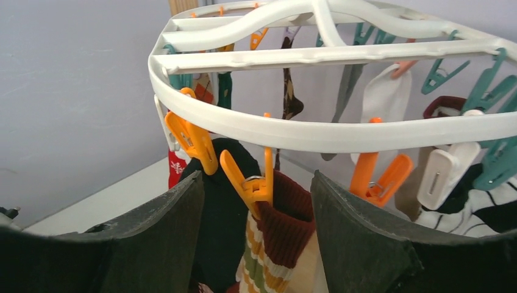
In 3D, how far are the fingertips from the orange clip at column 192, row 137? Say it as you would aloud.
Seven centimetres.
